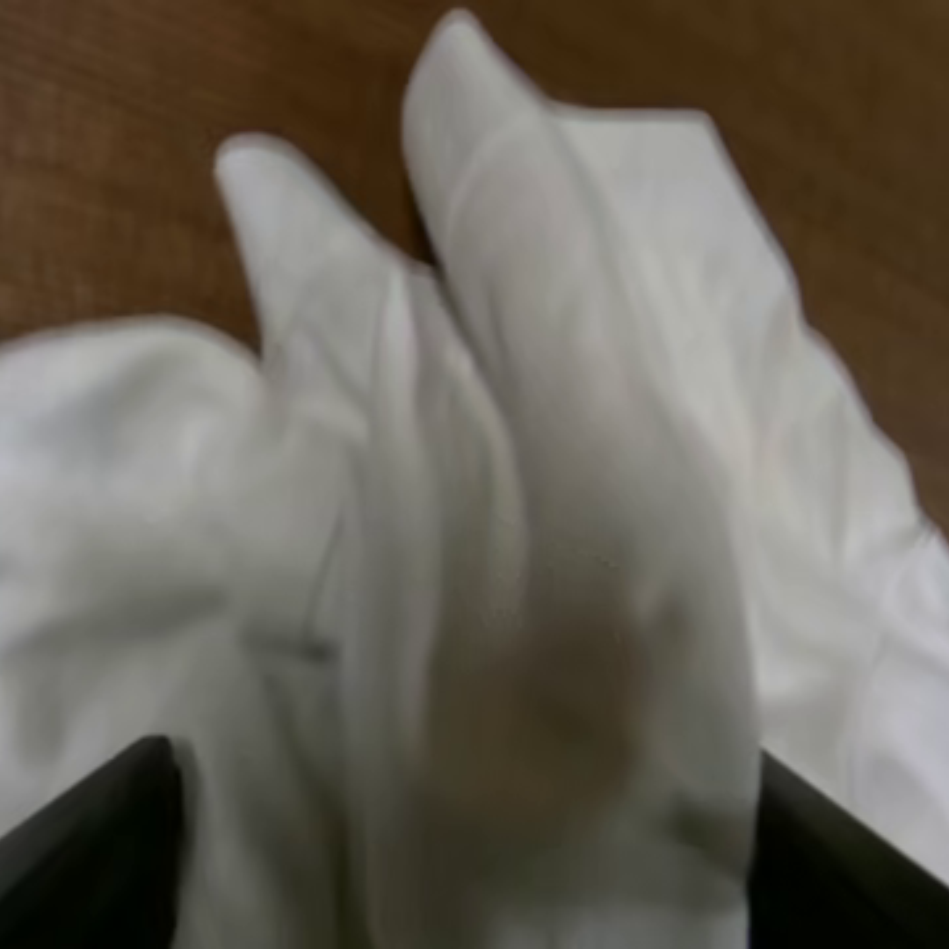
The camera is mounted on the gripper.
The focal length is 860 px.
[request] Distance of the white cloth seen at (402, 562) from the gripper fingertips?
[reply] 2.5 cm.
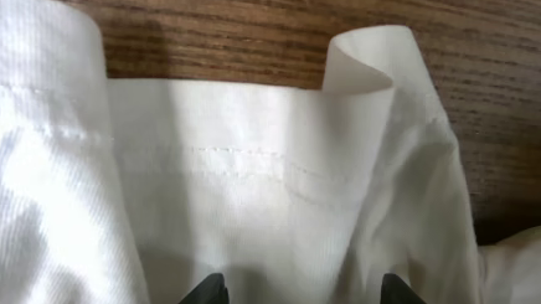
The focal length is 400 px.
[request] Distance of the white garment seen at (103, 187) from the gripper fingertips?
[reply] 5.1 cm.
